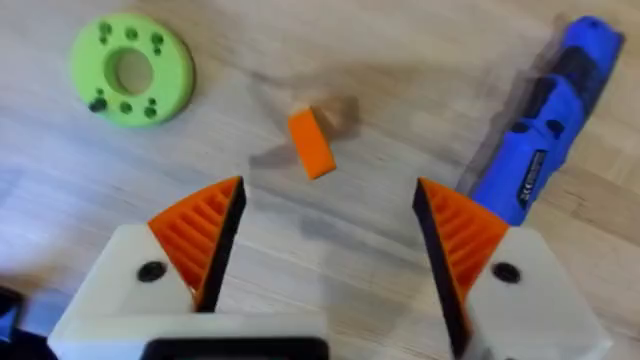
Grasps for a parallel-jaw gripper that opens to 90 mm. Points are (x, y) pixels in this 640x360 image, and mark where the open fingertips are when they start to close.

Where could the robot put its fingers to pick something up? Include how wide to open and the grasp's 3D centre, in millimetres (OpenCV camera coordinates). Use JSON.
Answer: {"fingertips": [[283, 153], [336, 127]], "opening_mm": 43, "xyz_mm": [-10, -24, 262]}

